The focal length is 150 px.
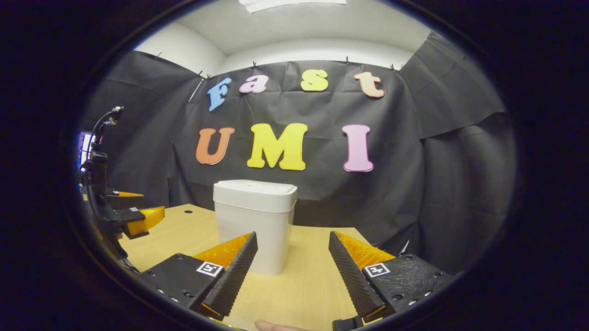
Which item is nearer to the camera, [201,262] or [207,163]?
[201,262]

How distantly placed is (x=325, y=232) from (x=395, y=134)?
0.752m

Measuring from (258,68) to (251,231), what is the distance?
134.0cm

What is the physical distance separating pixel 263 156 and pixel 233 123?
36.8 centimetres

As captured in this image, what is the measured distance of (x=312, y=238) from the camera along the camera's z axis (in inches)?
24.71

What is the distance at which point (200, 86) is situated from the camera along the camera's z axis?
965 mm

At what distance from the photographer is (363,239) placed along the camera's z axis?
1.949 feet

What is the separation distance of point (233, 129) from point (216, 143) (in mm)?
162

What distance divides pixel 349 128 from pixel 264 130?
50.8 cm

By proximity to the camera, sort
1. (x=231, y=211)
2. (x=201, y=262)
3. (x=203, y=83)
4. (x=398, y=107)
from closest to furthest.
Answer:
(x=201, y=262) → (x=231, y=211) → (x=398, y=107) → (x=203, y=83)

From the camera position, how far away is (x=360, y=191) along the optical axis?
737 mm

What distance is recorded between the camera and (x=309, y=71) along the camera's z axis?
0.861 meters

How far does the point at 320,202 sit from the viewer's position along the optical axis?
0.773m

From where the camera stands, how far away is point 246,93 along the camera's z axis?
917mm

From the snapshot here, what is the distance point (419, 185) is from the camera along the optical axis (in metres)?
0.635

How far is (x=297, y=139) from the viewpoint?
830mm

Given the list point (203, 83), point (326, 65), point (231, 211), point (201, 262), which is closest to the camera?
point (201, 262)

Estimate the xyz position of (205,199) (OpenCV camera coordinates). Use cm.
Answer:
(-63.2, 22.7, 86.2)

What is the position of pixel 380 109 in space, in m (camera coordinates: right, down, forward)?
(0.508, -0.424, 0.715)

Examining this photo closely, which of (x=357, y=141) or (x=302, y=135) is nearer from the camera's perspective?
(x=357, y=141)

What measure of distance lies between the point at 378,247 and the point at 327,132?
0.856m

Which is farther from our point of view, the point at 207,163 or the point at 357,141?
the point at 207,163

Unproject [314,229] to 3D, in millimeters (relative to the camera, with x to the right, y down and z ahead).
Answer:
(96, 367, 742)
